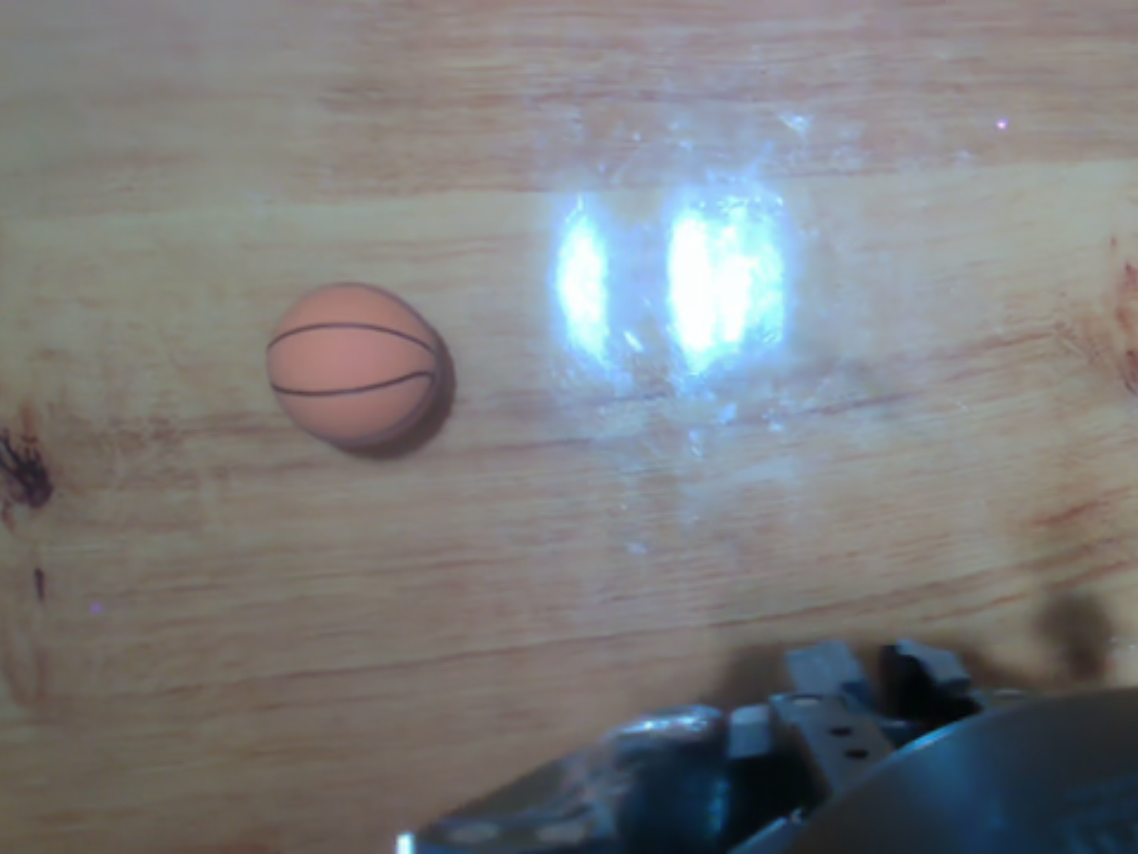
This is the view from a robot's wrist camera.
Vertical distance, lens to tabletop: 0.43 meters.
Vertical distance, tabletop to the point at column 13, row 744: 0.00 meters.
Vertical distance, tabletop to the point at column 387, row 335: 0.05 meters.
